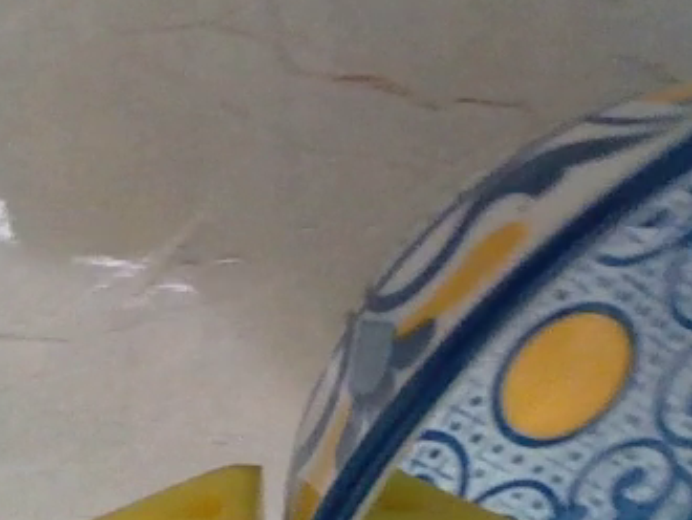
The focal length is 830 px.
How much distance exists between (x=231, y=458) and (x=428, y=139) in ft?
0.20

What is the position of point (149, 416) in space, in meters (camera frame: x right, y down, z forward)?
(-0.029, 0.023, 0.122)

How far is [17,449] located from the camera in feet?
0.39

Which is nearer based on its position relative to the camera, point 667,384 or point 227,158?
point 227,158

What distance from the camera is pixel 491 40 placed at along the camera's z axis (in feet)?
0.35

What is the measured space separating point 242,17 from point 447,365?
51 millimetres

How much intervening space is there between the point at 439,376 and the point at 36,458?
79mm

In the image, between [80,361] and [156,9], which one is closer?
[156,9]

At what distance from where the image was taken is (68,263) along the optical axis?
0.343ft

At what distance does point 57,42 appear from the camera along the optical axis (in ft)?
0.29

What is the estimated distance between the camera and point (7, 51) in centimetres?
8.8

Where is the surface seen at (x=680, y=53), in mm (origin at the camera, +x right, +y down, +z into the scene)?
(46, -28, 115)

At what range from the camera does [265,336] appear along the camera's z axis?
12.0 cm

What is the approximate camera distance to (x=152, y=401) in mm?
121

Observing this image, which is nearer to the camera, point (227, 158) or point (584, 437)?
point (227, 158)

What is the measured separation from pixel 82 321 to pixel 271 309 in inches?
1.03

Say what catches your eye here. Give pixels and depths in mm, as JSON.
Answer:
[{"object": "blue-and-yellow bowl", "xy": [663, 382], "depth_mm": 132}]

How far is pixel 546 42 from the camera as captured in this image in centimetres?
10.8
